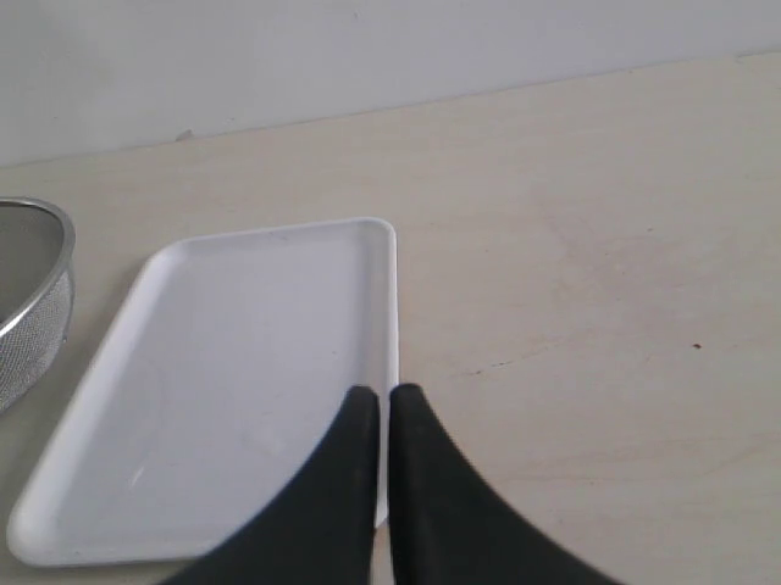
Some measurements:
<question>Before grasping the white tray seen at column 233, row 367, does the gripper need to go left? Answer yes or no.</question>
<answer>yes</answer>
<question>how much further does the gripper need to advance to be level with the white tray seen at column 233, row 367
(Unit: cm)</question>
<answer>24.1cm</answer>
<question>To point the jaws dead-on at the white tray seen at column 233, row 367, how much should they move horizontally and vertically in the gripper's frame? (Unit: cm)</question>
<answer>left 9.6cm / down 12.2cm</answer>
